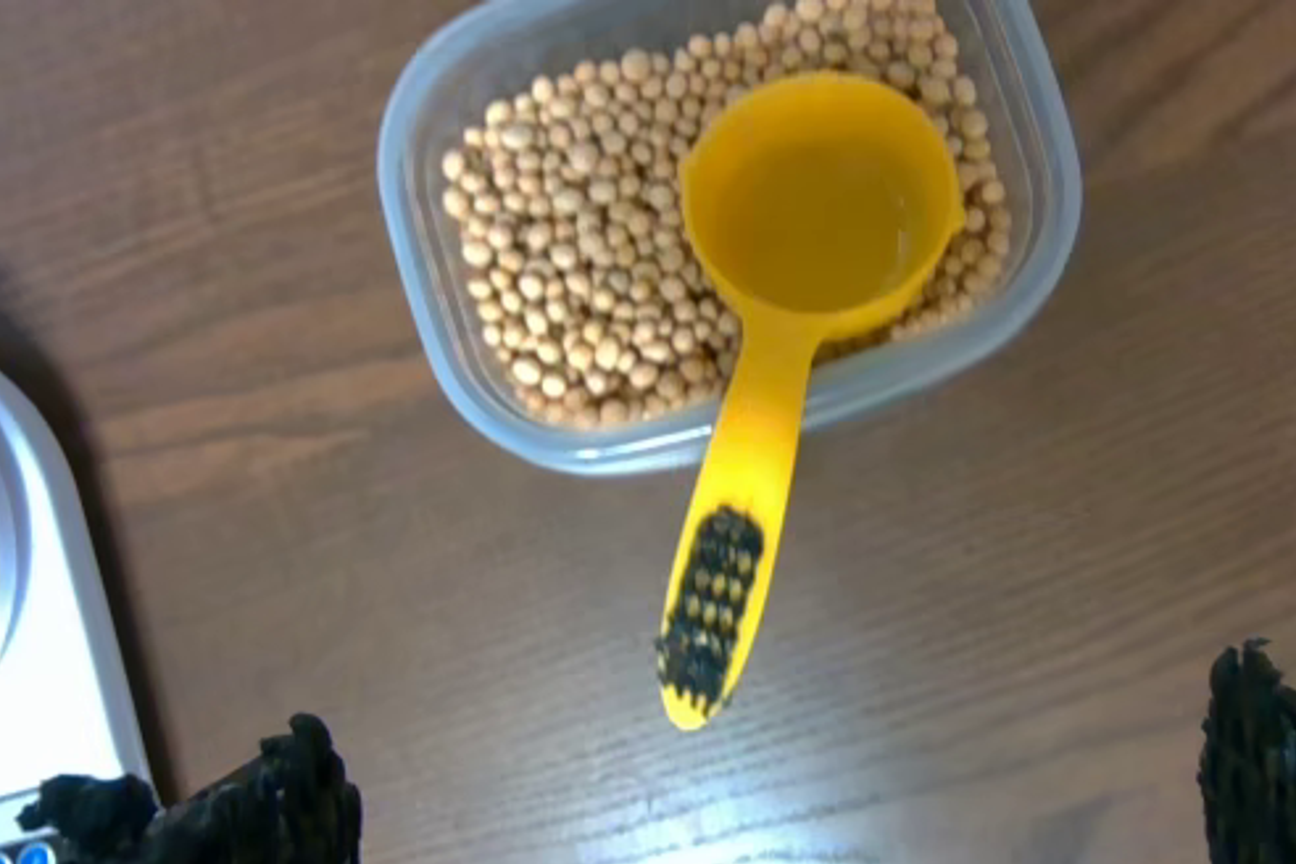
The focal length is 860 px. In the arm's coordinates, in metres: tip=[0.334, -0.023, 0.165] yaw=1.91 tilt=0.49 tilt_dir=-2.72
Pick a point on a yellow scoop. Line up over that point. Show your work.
Yellow scoop: pixel (820, 175)
Spot straight below the gripper: (772, 617)
Error right in the picture ≈ 0.013 m
Error up in the picture ≈ 0.117 m
Picture right, in the arm's axes = (cos(yaw), sin(yaw)) = (cos(1.91), sin(1.91)) = (-0.333, 0.943)
Picture up, in the arm's axes = (-sin(yaw), cos(yaw)) = (-0.943, -0.333)
Move = error right · picture right + error up · picture up = 0.013 · (-0.333, 0.943) + 0.117 · (-0.943, -0.333) = (-0.115, -0.027) m
New position = tip + move = (0.334, -0.023) + (-0.115, -0.027) = (0.219, -0.050) m
Distance to move = √((-0.115)² + (-0.027)²) = 0.118 m
Lined up before moving (within 0.02 m)? 0.118 ≥ 0.02, so no
